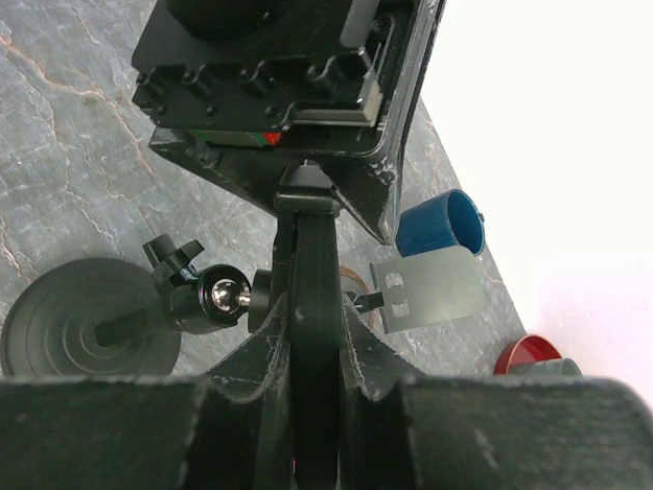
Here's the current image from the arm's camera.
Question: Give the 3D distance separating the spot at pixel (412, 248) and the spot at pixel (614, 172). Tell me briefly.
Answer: Approximately 13 inches.

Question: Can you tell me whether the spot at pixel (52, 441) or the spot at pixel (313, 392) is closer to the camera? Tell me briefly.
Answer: Closer: the spot at pixel (52, 441)

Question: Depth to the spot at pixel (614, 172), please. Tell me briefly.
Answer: About 24 inches.

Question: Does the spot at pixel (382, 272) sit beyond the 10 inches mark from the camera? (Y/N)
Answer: Y

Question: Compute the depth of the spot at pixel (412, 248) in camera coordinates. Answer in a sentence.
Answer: It's 21 inches away.

